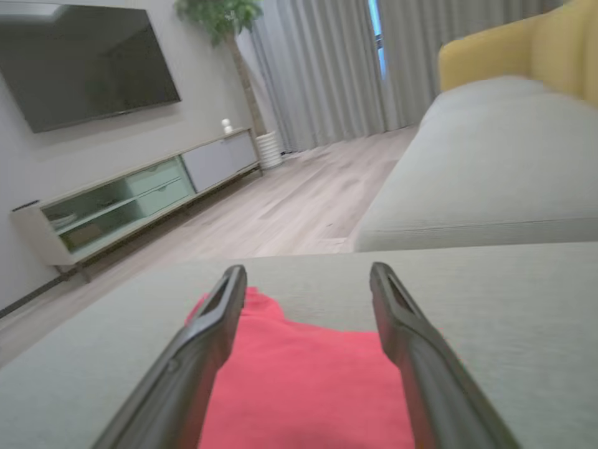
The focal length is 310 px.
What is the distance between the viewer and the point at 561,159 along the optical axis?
521 mm

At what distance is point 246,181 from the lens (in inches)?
125.02

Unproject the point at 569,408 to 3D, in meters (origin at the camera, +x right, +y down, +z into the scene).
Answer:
(0.150, 0.101, 0.154)

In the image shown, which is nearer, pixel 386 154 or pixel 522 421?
pixel 522 421

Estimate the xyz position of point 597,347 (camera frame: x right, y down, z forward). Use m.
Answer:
(0.191, 0.078, 0.180)

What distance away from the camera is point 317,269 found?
39.1cm

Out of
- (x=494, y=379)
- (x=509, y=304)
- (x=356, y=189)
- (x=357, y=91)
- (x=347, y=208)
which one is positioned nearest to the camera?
(x=494, y=379)

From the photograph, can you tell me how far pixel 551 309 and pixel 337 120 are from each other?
367.0 cm

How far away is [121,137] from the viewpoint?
229.7 centimetres

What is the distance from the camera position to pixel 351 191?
189.1cm

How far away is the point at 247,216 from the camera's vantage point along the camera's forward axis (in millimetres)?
2056

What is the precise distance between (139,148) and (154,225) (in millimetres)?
606

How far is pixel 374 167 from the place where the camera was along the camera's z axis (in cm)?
222.1

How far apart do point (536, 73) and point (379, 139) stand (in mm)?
1445

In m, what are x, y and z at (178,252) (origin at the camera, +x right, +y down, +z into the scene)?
(-0.703, 0.167, 1.795)

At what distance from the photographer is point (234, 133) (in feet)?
9.368

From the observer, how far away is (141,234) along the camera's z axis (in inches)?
95.59

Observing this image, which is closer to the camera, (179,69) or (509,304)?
(509,304)

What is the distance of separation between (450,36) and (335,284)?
336.0 cm

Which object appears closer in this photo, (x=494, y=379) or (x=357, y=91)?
(x=494, y=379)

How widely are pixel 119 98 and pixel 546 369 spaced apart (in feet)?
8.833

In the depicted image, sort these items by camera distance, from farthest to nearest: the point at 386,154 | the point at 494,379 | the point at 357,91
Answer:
the point at 357,91
the point at 386,154
the point at 494,379

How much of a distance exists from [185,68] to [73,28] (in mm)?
957
